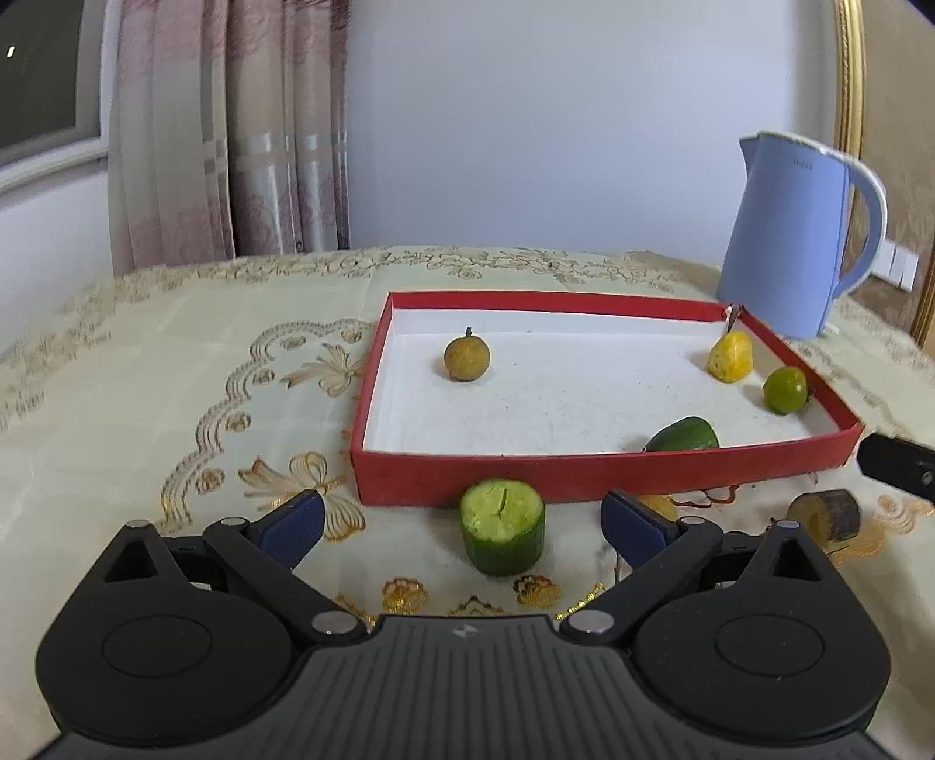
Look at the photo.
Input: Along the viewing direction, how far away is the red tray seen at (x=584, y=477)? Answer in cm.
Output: Looking through the camera, the red tray seen at (x=584, y=477) is about 19.1cm away.
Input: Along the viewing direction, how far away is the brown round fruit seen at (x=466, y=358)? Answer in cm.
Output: Looking through the camera, the brown round fruit seen at (x=466, y=358) is about 27.6cm away.
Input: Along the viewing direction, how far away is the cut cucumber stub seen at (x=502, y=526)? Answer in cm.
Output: Looking through the camera, the cut cucumber stub seen at (x=502, y=526) is about 15.7cm away.
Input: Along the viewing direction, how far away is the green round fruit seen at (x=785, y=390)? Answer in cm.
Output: Looking through the camera, the green round fruit seen at (x=785, y=390) is about 25.6cm away.
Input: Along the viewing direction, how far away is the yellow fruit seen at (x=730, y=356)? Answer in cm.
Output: Looking through the camera, the yellow fruit seen at (x=730, y=356) is about 29.2cm away.
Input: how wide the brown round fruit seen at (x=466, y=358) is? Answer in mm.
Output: The real-world width of the brown round fruit seen at (x=466, y=358) is close to 32mm.
